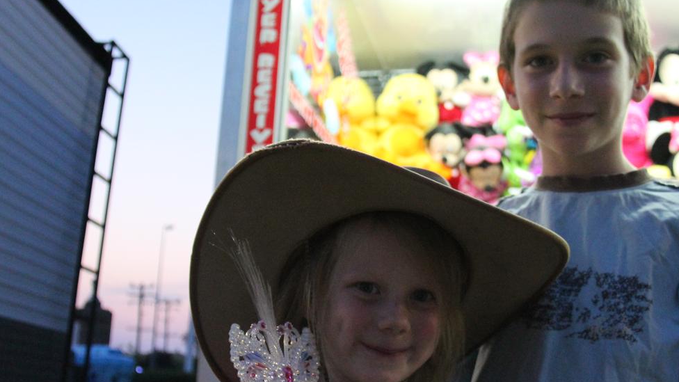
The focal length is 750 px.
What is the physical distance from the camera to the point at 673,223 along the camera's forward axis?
1095 millimetres

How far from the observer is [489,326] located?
126cm

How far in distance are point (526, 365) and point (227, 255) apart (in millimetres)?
488

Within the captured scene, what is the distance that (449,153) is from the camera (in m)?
4.21

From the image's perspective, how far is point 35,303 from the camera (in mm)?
2419

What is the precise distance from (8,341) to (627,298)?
1.83 meters

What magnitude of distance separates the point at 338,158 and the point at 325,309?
24 cm

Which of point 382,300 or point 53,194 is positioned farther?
point 53,194

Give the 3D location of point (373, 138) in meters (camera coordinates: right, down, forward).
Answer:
(0.19, -0.30, 4.28)

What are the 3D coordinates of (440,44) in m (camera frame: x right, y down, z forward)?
(0.63, -0.91, 4.66)

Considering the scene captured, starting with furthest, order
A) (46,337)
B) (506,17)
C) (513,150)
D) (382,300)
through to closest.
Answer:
1. (513,150)
2. (46,337)
3. (506,17)
4. (382,300)

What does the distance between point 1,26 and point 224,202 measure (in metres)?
1.40

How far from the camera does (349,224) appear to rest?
1176mm

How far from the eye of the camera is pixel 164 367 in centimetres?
2457

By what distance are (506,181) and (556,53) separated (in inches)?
116

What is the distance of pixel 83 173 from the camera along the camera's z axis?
8.81 ft

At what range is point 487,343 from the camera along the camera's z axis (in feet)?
4.22

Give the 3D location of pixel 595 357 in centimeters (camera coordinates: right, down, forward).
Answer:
(37, 24, 107)

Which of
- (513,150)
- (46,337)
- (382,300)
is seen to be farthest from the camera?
(513,150)

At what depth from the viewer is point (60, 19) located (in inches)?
99.1

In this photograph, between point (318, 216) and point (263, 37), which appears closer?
point (318, 216)

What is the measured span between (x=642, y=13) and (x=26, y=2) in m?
1.82

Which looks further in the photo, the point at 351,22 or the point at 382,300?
the point at 351,22
